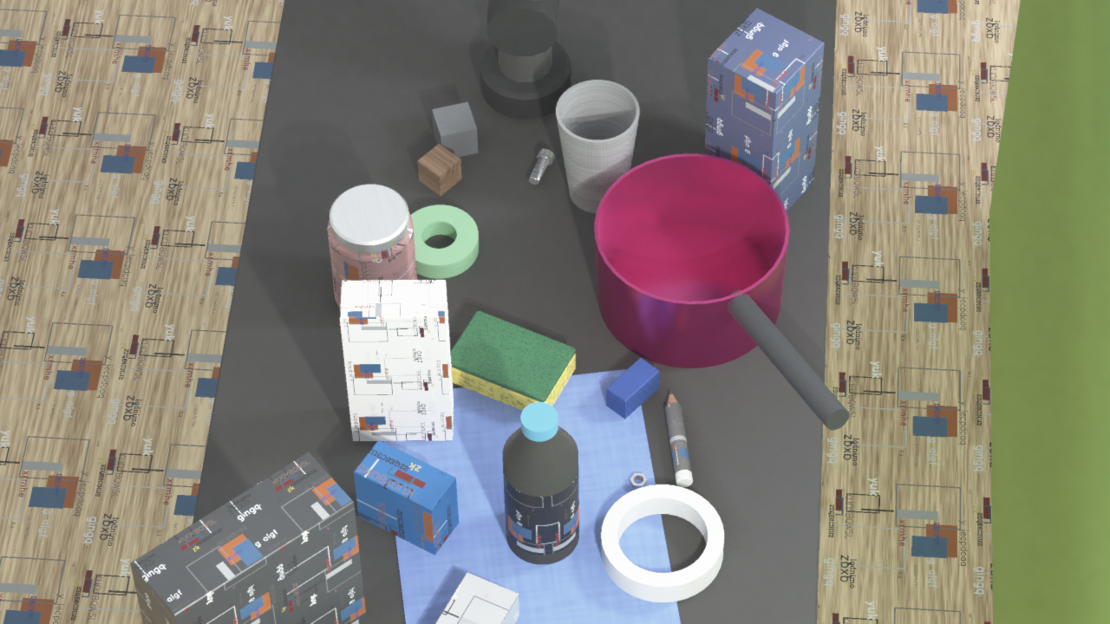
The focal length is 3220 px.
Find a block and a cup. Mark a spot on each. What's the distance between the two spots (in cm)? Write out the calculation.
Block: pixel (632, 388), depth ≈ 277.8 cm
Cup: pixel (596, 138), depth ≈ 293.7 cm
Gap across the image ≈ 22.7 cm
Depth gap = 293.7 − 277.8 = 15.9 cm
Distance = √(gap across the image² + depth gap²) = √(22.7² + 15.9²) = 27.7 cm
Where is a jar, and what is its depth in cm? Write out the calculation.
Pixel: (370, 237)
Opposite edges: (330, 248), (413, 239)
Size in the image = √((413 − 330)² + (248 − 239)²) = 83 px
Real size ≈ 7.3 cm
Depth = focal length × real size / size in the image = 3220 × 7.3 / 83 = 283.2 cm
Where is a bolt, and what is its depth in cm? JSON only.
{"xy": [541, 165], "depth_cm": 295.9}
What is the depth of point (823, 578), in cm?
380.8
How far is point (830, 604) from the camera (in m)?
3.79
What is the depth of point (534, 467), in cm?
260.2
